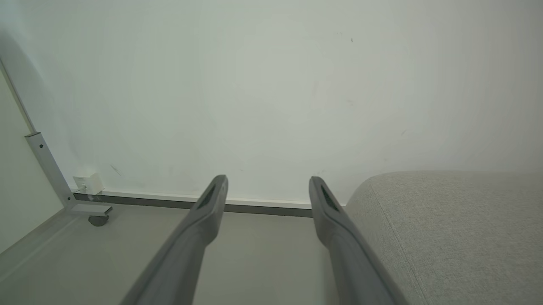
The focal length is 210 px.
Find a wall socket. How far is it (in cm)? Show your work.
Location: (89, 182)
Edge pixels: (77, 186), (101, 182)
Apparent span = √((101 - 77)² + (186 - 182)²) = 24 px
True span ≈ 9.5 cm
Depth = focal length · true span / apparent span = 210 · 9.5 / 24 = 83.1 cm
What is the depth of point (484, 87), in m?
0.510
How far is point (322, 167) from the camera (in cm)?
69.7
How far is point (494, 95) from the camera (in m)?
0.514
